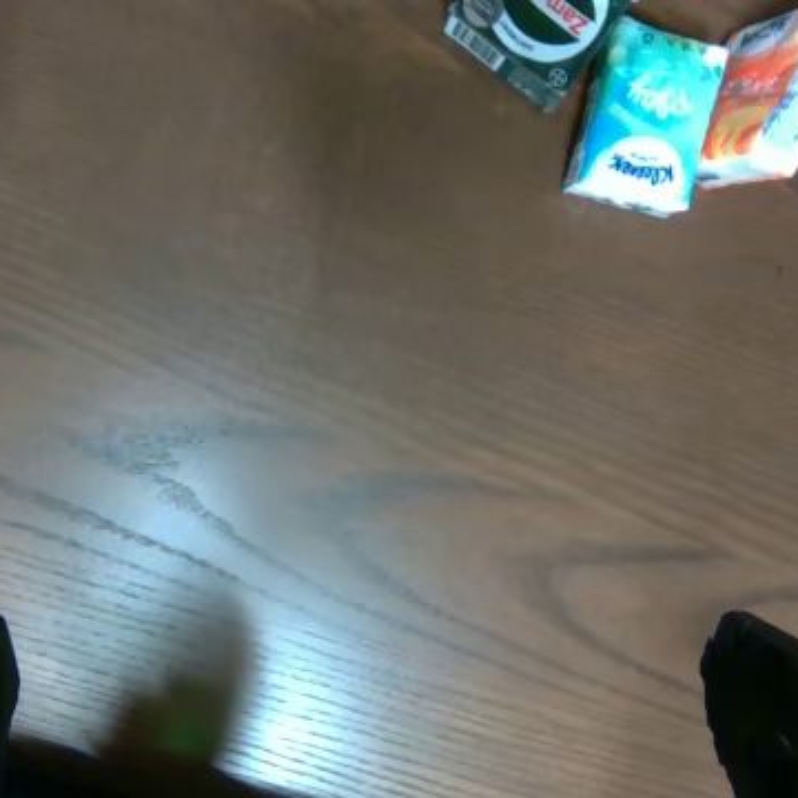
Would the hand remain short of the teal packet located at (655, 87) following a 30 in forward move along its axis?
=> No
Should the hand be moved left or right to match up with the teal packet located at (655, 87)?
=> right
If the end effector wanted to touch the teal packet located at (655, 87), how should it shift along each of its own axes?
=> Right by 5.2 in, then up by 2.3 in, then forward by 10.7 in
